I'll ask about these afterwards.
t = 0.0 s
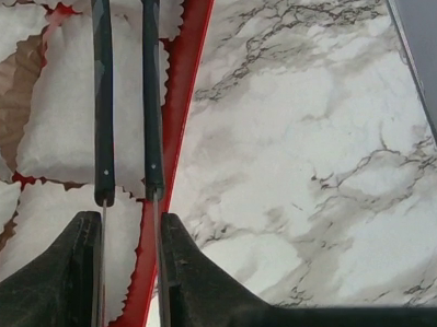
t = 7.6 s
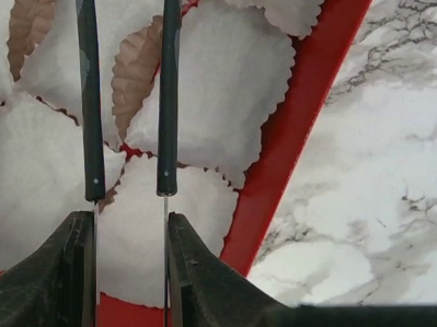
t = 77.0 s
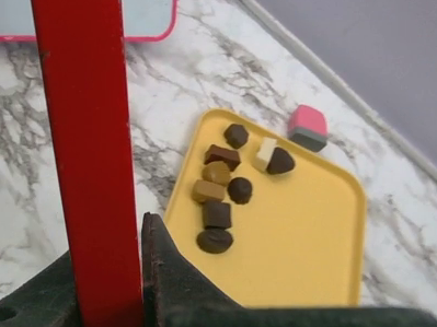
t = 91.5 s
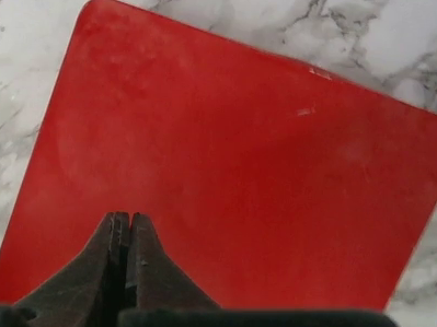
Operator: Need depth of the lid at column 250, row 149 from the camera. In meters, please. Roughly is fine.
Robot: 0.24
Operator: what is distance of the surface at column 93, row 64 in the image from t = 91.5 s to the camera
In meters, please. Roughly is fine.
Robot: 0.24
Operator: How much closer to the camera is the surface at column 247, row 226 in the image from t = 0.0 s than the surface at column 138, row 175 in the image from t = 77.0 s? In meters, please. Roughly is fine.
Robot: 0.18
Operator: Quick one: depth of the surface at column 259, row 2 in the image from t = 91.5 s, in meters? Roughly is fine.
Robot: 0.30
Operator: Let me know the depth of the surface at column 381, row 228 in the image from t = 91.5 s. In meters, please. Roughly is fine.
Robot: 0.24
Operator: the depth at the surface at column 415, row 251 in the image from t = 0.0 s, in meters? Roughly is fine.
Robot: 0.35
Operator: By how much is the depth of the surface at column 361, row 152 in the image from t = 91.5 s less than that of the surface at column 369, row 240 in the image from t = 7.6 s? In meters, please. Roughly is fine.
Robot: 0.08
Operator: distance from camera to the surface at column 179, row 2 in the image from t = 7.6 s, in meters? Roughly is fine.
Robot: 0.14
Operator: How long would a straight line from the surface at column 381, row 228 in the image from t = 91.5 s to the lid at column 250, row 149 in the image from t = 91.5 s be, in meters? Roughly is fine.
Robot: 0.07
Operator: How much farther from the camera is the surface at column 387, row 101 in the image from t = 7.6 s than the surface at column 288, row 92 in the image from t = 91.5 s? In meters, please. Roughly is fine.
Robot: 0.05
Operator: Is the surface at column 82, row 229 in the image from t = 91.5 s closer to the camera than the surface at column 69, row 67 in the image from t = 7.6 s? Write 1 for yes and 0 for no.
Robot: 0
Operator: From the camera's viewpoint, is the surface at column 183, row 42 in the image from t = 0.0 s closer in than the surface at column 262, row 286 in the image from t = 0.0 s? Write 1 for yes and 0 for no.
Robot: 1
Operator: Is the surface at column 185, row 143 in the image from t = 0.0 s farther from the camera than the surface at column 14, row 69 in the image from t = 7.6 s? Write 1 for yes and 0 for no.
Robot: 1
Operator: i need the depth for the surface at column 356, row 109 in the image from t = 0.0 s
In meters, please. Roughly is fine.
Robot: 0.31
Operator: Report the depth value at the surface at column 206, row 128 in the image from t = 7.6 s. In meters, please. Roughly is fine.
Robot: 0.24
